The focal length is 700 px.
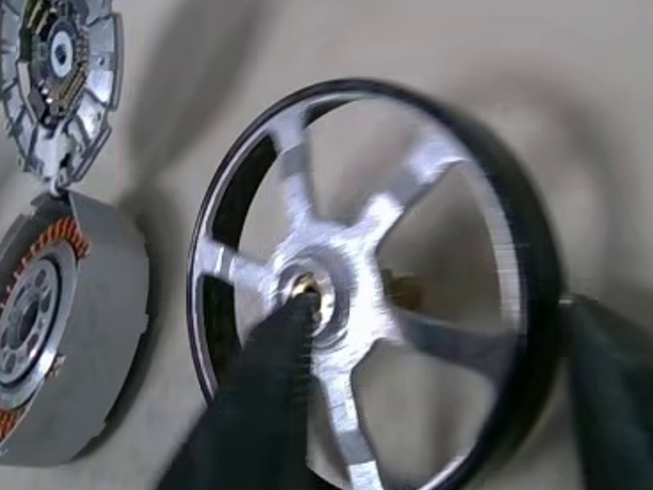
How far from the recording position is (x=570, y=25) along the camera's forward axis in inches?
5.19

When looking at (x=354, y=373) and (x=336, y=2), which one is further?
(x=336, y=2)

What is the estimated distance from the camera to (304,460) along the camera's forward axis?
81mm

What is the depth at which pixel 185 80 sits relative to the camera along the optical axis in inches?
9.96

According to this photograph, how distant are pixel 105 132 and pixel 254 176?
0.099m

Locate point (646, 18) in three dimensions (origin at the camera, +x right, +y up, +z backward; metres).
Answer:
(0.057, 0.041, -0.120)

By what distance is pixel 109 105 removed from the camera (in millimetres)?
216

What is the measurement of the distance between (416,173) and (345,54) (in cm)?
9.0

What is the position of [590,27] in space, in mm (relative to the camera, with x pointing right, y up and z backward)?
(50, 41, -128)

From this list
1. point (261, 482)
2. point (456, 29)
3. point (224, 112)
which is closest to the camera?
point (261, 482)

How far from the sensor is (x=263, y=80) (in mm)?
213

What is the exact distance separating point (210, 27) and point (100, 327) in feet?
0.379

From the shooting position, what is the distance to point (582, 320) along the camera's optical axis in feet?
0.277

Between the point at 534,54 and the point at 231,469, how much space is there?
0.338 feet

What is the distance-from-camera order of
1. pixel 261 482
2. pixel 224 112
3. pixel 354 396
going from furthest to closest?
pixel 224 112 → pixel 354 396 → pixel 261 482

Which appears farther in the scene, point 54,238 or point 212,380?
point 54,238

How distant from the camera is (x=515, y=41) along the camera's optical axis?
5.55 inches

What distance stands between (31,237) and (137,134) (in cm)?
5.4

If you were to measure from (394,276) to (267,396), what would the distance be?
0.065 m

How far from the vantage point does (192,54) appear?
0.835 ft

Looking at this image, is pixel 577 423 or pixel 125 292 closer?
pixel 577 423

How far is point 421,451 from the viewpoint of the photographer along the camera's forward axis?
12.7cm

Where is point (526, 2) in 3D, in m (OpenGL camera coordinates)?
(0.042, 0.051, -0.142)
